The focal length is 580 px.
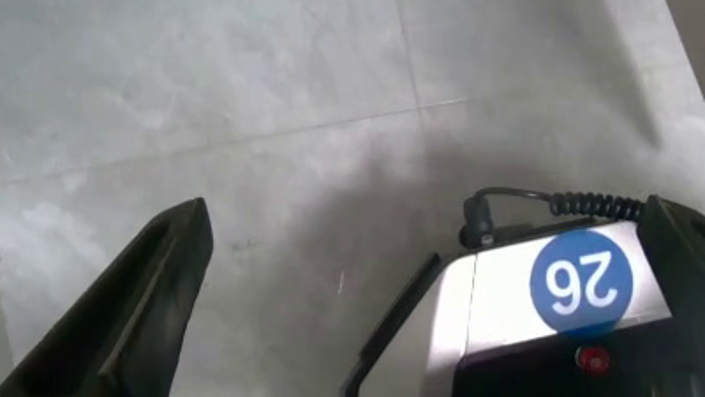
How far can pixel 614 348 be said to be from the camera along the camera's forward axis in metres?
0.500

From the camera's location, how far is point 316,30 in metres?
0.761

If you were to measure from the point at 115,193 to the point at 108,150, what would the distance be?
5.3cm

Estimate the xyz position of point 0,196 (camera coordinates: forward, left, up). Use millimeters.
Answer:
(728, 432, 1)

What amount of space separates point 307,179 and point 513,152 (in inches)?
10.85

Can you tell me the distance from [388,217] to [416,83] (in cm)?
18.0

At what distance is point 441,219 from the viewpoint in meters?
0.753

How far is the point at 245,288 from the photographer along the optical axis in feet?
2.411

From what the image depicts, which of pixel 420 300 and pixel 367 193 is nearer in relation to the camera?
pixel 420 300

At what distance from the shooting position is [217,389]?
726mm

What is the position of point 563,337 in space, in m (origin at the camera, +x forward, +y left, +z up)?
(0.499, -0.190, -0.126)

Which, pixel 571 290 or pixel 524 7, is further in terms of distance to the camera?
pixel 524 7

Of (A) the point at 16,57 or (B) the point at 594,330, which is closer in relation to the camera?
(B) the point at 594,330

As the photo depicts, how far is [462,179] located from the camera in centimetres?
75.8

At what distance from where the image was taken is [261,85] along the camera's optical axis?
754mm

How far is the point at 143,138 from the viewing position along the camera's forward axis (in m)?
0.743

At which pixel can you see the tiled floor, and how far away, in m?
(177,80), 0.749 m

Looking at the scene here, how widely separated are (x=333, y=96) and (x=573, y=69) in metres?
0.326
